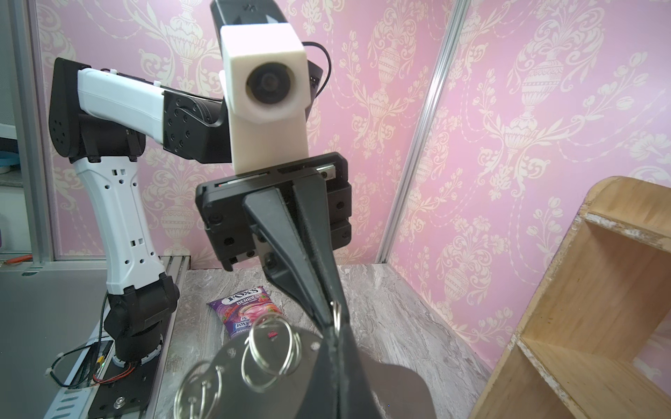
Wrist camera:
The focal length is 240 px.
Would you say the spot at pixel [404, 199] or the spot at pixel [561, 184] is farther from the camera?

spot at pixel [404, 199]

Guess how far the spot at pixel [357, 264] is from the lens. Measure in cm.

92.0

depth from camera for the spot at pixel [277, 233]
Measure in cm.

12.4

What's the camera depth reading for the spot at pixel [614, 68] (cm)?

47.0

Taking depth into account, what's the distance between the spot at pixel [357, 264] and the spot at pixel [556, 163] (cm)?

64.8

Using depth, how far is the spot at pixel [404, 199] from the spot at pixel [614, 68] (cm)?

61.0

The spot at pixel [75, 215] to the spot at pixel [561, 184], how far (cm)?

115.0

